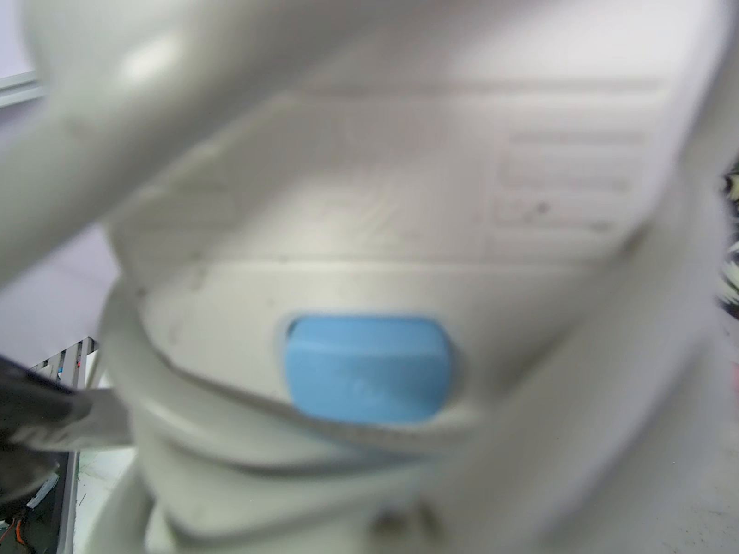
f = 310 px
- Can you measure the spot at pixel (53, 393) to the spot at pixel (670, 532)? In millimeters, please.
- Best guess: 391 millimeters.
- Give the 3D distance separating the spot at pixel (34, 471) and the spot at pixel (48, 490). In millimeters, please.
- Around 510 millimeters, point to point.
- Distance of the spot at pixel (53, 393) from camera < 32 millimeters?
- No
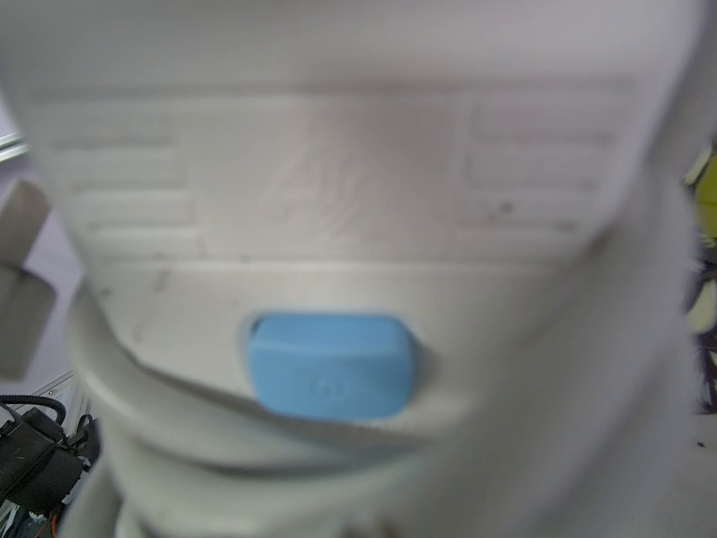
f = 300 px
- Can you measure the spot at pixel (41, 443) to the spot at pixel (68, 391)? In millimeters, please.
- Best guess: 301 millimeters.
- Give the 3D distance separating the spot at pixel (5, 497) and the spot at pixel (7, 484). In millimeters, please.
- Around 14 millimeters, point to point.
- Distance of the spot at pixel (5, 497) from camera < 700 millimeters?
- Yes
